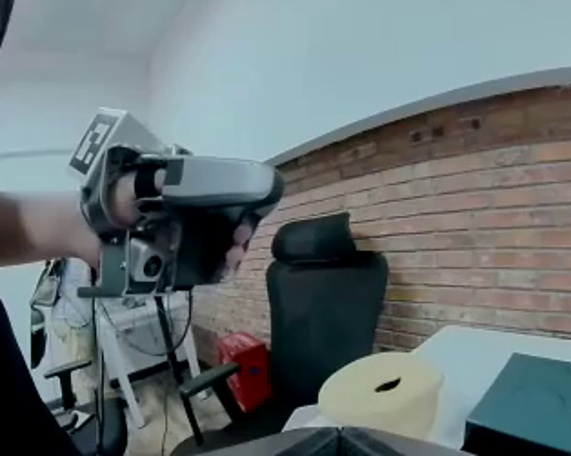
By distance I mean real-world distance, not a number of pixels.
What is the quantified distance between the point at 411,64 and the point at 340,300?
2.598 feet

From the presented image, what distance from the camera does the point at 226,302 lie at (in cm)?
195.6

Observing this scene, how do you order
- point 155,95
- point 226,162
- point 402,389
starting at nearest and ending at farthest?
point 226,162
point 402,389
point 155,95

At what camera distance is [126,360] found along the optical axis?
235.3 centimetres

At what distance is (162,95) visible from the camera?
2.454 metres

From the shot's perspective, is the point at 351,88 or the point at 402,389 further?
the point at 351,88

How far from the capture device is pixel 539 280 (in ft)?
1.846

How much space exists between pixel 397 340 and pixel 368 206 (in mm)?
528

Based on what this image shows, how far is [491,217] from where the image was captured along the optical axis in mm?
682

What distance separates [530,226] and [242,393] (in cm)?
158.1

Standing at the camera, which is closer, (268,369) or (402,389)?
(402,389)

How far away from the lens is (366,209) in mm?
1034

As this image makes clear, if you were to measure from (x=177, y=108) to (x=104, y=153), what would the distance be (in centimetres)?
223.4

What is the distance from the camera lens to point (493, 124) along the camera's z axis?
0.679 metres

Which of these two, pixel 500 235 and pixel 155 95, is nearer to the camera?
pixel 500 235

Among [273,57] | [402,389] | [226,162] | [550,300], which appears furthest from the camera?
[273,57]

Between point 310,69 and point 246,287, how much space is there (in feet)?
4.070

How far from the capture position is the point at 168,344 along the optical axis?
1.230 metres

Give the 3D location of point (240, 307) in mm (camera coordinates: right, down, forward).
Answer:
(-308, 521, 1800)

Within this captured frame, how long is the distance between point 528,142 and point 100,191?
3.026 ft

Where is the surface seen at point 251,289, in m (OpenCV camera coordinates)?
(-0.213, 0.372, 1.680)

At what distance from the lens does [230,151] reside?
60.16 inches

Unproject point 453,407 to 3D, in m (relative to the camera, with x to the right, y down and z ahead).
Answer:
(0.294, 0.311, 0.358)
